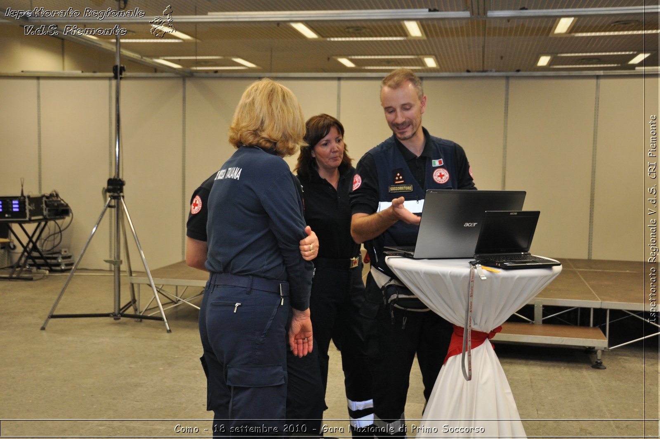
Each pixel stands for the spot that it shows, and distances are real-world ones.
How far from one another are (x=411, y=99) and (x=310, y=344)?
1.01 m

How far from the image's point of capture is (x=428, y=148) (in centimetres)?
230

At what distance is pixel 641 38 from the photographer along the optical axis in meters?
7.57

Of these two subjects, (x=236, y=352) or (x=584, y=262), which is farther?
(x=584, y=262)

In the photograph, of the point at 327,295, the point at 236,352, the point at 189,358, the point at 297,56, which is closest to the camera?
the point at 236,352

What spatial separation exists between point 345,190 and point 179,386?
1.74 meters

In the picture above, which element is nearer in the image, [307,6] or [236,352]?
[236,352]

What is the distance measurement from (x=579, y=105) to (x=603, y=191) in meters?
0.99

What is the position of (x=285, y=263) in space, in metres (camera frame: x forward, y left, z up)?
(1.81, 0.14, -0.14)

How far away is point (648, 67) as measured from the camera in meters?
6.23

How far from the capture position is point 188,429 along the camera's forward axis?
9.49 ft

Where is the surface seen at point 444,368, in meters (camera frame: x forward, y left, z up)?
(2.03, -0.42, -0.54)

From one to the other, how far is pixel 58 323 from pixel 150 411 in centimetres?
230

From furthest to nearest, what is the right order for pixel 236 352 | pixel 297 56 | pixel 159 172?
pixel 297 56 > pixel 159 172 > pixel 236 352

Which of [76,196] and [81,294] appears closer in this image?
[81,294]

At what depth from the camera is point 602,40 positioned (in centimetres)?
762

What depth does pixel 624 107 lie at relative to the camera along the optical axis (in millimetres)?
6094

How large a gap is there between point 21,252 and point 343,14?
5551 mm

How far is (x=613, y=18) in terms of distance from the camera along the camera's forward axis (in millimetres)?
6395

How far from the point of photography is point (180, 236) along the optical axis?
7125 mm

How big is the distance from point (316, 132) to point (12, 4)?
3894 mm

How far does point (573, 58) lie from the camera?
8.89m

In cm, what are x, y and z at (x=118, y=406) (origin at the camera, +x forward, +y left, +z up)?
(316, 120, -106)
